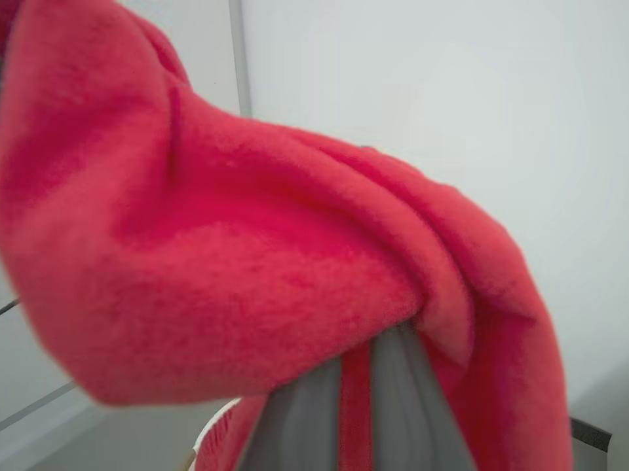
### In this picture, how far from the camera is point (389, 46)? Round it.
20 inches from the camera.

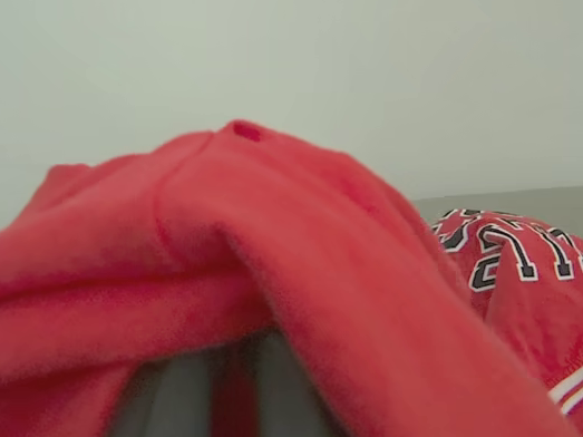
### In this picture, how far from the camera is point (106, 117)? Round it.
23 inches from the camera.

